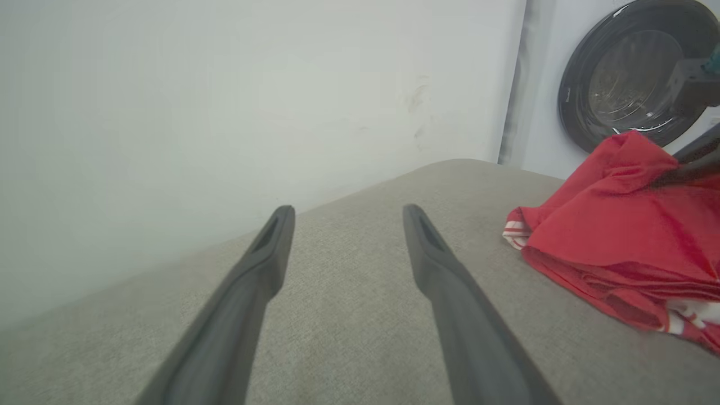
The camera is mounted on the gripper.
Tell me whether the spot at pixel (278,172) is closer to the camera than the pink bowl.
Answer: This image doesn't seem to have a pink bowl in it.
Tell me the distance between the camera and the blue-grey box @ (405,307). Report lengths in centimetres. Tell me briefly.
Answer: I don't see a blue-grey box.
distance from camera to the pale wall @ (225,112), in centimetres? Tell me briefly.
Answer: About 44.7 cm from the camera.
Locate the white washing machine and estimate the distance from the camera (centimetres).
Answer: (635,84), 78.4 cm
